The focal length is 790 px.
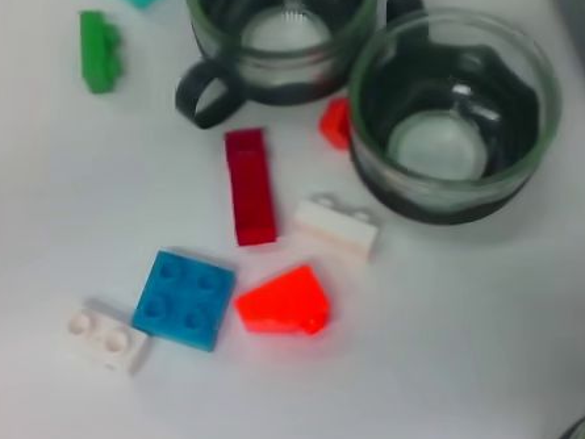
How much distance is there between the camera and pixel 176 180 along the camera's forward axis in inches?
12.68

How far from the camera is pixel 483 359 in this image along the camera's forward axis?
289 millimetres

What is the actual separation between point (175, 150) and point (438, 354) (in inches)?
5.23

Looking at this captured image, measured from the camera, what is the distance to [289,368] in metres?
0.29

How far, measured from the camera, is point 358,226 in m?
0.30

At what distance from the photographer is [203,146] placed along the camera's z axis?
327mm

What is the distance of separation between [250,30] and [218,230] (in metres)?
0.09

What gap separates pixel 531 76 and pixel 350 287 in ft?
0.33

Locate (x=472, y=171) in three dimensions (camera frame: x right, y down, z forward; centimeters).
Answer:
(7.2, -1.9, 31.6)

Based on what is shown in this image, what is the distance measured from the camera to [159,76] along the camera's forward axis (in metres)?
0.34

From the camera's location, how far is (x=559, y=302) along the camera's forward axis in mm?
295

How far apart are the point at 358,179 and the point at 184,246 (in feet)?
0.24

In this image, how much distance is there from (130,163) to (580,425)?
0.20m

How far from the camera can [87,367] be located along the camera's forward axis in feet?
0.96

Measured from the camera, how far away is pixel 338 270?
0.998 feet

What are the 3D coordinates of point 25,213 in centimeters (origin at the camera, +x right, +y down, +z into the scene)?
(-10.5, -0.2, 32.0)

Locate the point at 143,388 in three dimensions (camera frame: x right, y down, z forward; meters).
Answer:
(-0.054, 0.061, 0.290)

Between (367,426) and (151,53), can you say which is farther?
(151,53)

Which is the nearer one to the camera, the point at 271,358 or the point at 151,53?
the point at 271,358

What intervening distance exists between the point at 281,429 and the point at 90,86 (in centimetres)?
16.0
